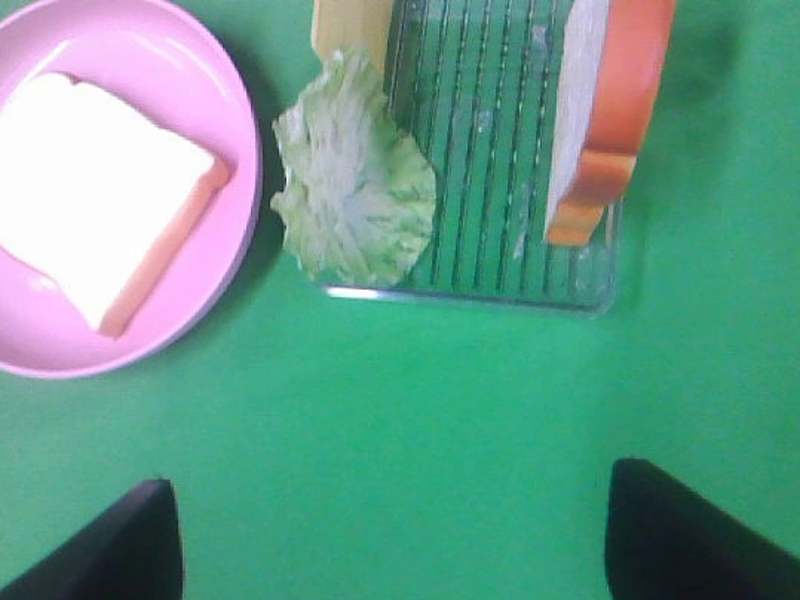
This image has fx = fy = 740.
How far in front of the end effector tip, along its axis, is the slice at 88,192 in centimetres?

28.5

The plate at 144,51 and the lettuce at 355,207, which one is more close to the robot fingers?

lettuce

Where does the slice at 88,192 sit, left or right, with respect to the gripper?

left

